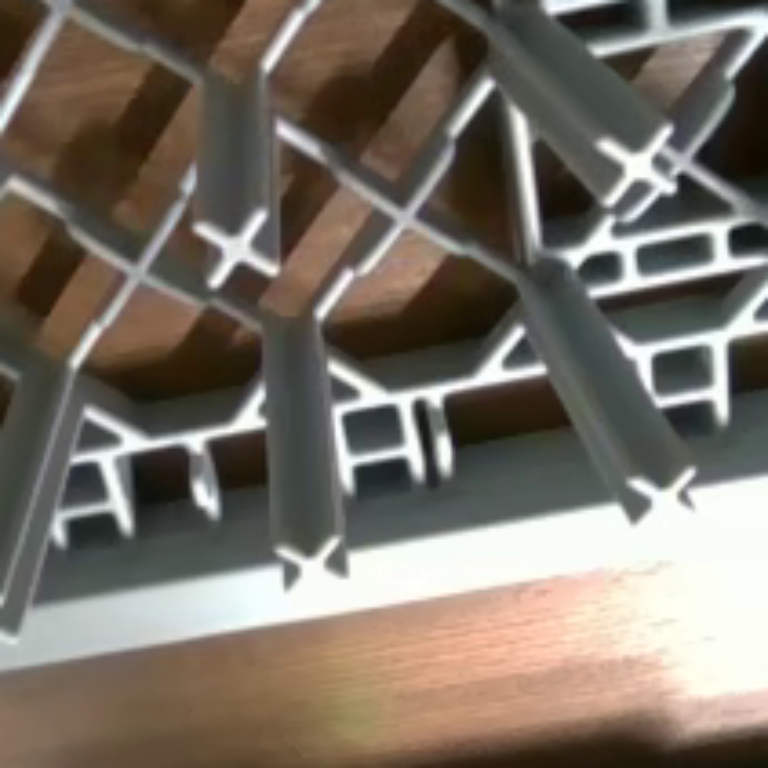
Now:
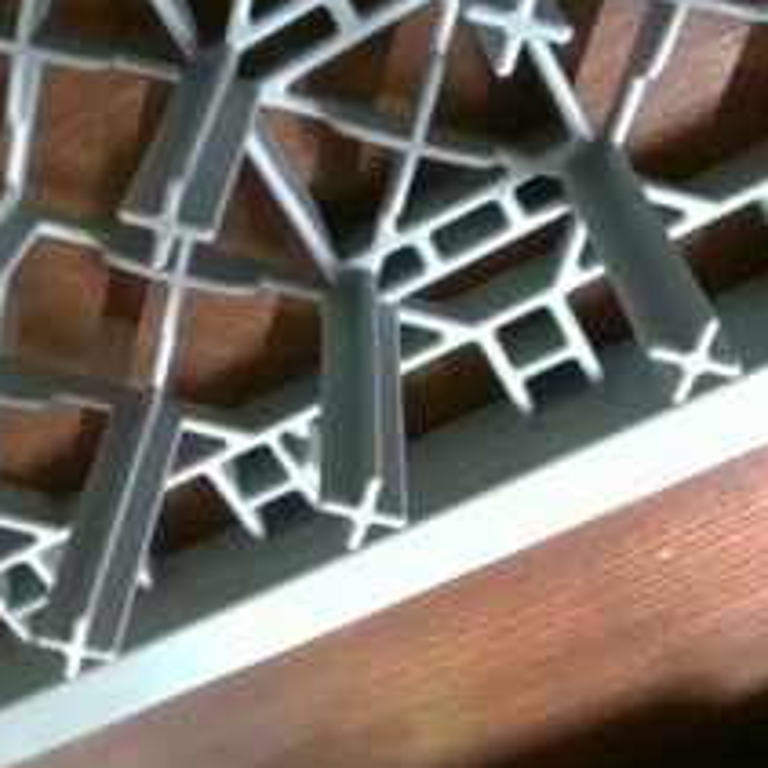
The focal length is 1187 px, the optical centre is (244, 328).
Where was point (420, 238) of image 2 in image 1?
[631, 247]
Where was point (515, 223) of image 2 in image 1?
[719, 260]
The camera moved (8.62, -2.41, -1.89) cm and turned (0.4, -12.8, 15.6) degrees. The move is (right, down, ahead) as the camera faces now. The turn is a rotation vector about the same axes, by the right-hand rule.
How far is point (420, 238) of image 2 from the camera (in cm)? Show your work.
Same point in image 1: (631, 247)
Lens distortion: small
Without the rotation = (631, 247) rotated by (-0.4, 12.8, -15.6) degrees = (909, 97)
Disparity in x = 909 - 420 = 489 px
Pixels from centre = 909 - 244 = 665 px
Depth = (focal length * move right - pixels from centre * move ahead) / disparity = (1187 * 8.62 - 665 * (-1.89)) / 489 = (10231.94 - (-1256.85)) / 489 = 11488.79 / 489 = 23.5 cm
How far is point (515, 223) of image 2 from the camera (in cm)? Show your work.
Same point in image 1: (719, 260)
Lens distortion: small
Without the rotation = (719, 260) rotated by (-0.4, 12.8, -15.6) degrees = (1018, 81)
Disparity in x = 1018 - 515 = 503 px
Pixels from centre = 1018 - 244 = 774 px
Depth = (focal length * move right - pixels from centre * move ahead) / disparity = (1187 * 8.62 - 774 * (-1.89)) / 503 = (10231.94 - (-1462.86)) / 503 = 11694.8 / 503 = 23.3 cm
